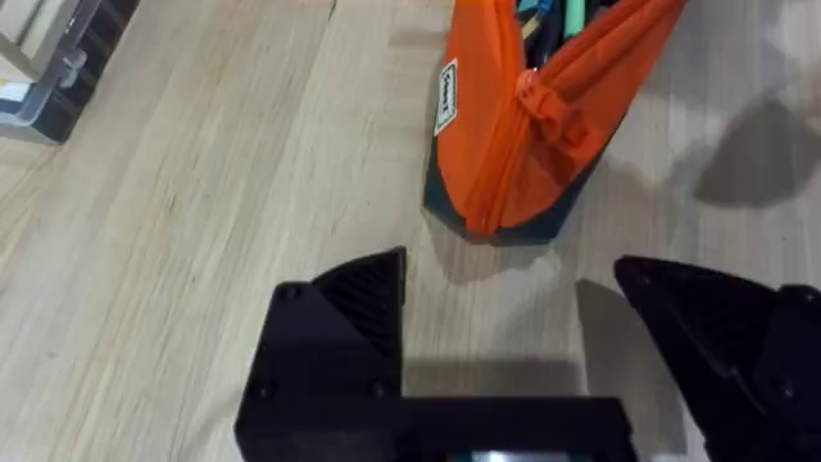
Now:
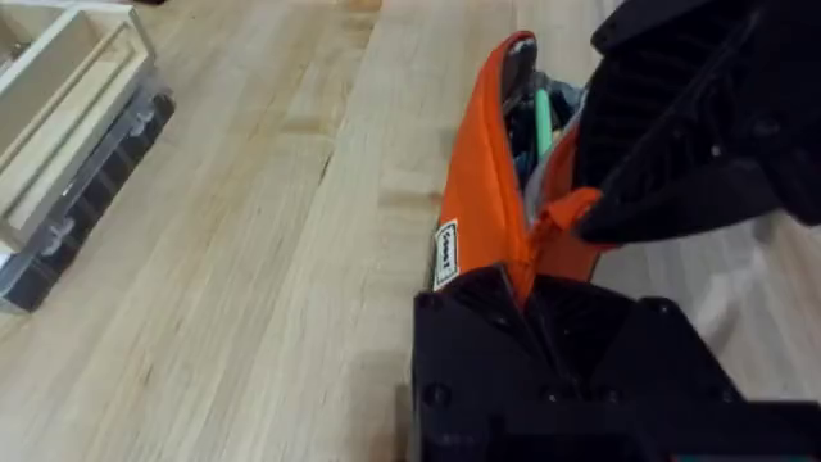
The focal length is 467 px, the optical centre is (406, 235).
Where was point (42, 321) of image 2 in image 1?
[72, 152]
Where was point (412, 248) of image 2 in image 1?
[422, 89]
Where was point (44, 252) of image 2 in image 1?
[62, 84]
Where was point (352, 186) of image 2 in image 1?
[362, 22]
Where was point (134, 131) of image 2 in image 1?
out of view
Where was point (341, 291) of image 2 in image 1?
[350, 132]
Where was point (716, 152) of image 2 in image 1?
moved
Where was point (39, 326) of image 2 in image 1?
[70, 157]
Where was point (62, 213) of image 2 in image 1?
[72, 44]
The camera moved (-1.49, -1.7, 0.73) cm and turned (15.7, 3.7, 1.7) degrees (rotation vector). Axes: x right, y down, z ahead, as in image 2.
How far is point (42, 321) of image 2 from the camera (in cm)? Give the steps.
Match in image 1: (72, 152)
Lens distortion: small
Without the rotation = (72, 152) rotated by (-15.7, -3.7, -1.7) degrees = (27, 291)
Shift in y = 291 − 321 = -30 px
Pixels from centre = 291 − 235 = 56 px
Depth = (focal length × move down − pixels from centre × move ahead) ÷ shift = (467 × (-1.7) − 56 × 0.73) ÷ (-30) = (-793.9 − 40.88) ÷ (-30) = -834.78 ÷ (-30) = 27.8 cm
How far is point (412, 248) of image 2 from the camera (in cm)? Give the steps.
Match in image 1: (422, 89)
Lens distortion: small
Without the rotation = (422, 89) rotated by (-15.7, -3.7, -1.7) degrees = (389, 222)
Shift in y = 222 − 248 = -26 px
Pixels from centre = 222 − 235 = -13 px
Depth = (focal length × move down − pixels from centre × move ahead) ÷ shift = (467 × (-1.7) − (-13) × 0.73) ÷ (-26) = (-793.9 − (-9.49)) ÷ (-26) = -784.41 ÷ (-26) = 30.2 cm
